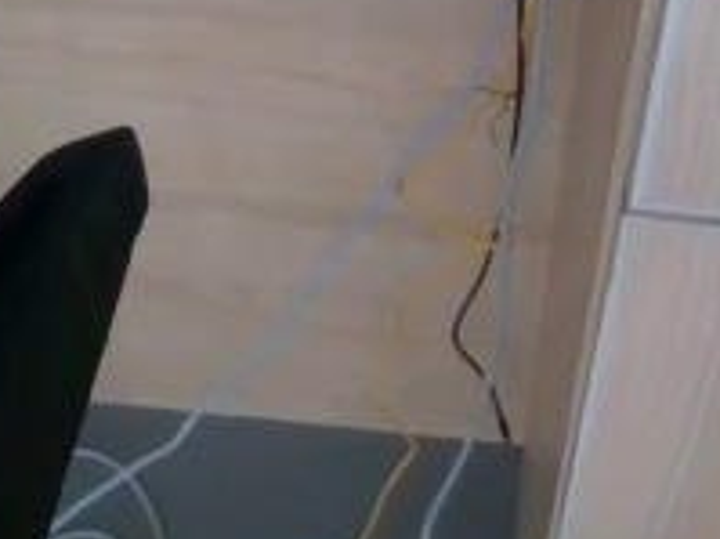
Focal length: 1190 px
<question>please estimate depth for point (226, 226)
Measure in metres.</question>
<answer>1.088</answer>
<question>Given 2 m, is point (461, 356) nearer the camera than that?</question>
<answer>Yes.</answer>
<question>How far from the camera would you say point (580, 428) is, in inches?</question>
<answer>18.0</answer>
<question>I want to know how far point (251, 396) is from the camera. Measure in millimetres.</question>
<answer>1261</answer>
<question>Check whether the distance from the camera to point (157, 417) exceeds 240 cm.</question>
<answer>No.</answer>
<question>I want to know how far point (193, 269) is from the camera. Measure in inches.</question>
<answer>44.7</answer>
